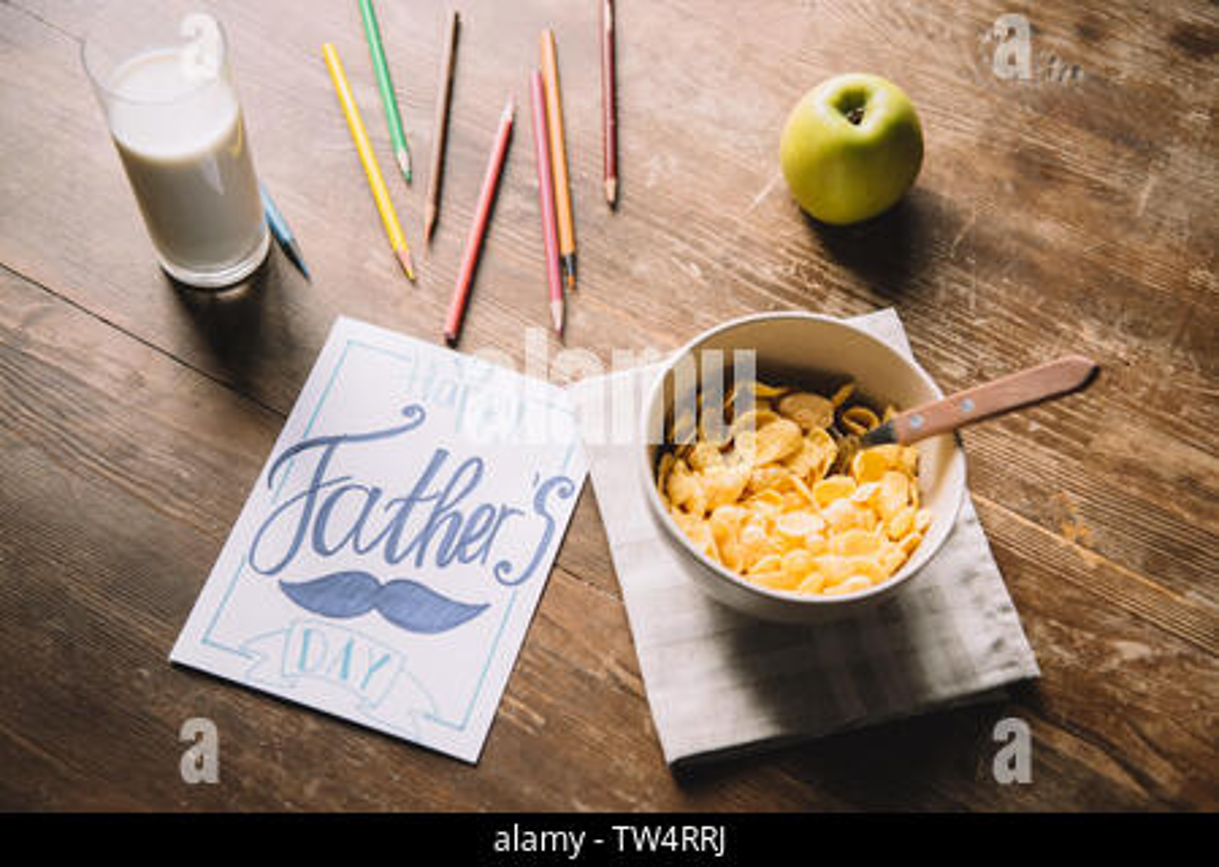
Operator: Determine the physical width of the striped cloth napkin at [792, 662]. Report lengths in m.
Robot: 0.199
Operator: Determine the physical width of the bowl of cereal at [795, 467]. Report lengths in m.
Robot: 0.144
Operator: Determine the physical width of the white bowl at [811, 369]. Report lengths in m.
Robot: 0.148
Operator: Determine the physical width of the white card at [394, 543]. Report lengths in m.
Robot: 0.150
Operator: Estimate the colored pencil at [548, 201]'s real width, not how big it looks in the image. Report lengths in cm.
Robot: 0.7
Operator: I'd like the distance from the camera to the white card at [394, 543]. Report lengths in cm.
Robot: 71.0
